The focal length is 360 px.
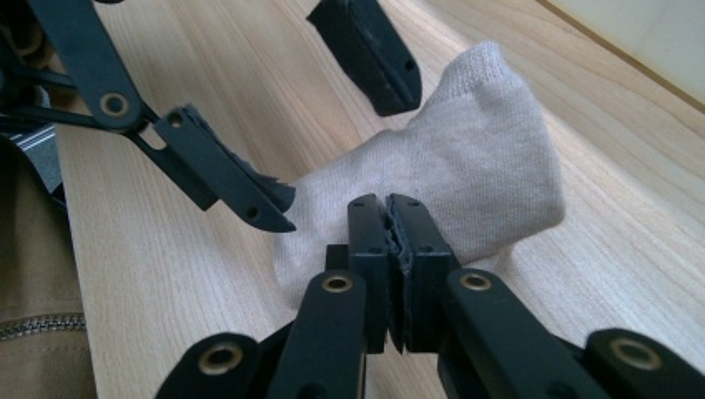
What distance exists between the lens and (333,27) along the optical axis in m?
0.107

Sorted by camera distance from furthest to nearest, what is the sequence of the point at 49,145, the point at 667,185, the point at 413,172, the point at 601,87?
the point at 49,145 → the point at 601,87 → the point at 667,185 → the point at 413,172

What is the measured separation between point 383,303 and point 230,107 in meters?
0.139

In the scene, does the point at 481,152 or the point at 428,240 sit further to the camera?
the point at 481,152

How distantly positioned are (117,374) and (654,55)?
228 millimetres

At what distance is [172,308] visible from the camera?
13.1 centimetres

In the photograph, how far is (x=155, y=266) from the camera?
0.140 meters

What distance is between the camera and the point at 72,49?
0.073 meters

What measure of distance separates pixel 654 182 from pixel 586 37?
0.074 meters

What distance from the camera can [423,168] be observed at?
0.317 ft

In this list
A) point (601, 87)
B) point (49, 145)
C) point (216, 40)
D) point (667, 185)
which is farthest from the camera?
point (49, 145)

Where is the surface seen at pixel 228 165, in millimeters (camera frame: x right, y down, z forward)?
(-28, -8, 83)

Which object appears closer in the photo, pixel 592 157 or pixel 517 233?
pixel 517 233

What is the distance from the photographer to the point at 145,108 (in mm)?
80

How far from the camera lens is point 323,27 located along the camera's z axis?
0.362ft

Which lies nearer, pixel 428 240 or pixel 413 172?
pixel 428 240

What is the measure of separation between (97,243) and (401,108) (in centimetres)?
13.5

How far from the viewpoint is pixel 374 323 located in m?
0.069

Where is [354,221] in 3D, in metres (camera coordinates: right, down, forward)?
(0.001, 0.005, 0.080)

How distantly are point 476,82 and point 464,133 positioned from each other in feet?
0.047

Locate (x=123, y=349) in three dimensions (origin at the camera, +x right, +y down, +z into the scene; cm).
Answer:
(-8.1, 5.3, 12.7)

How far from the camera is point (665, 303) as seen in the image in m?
0.107

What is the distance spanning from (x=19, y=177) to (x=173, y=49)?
0.113m
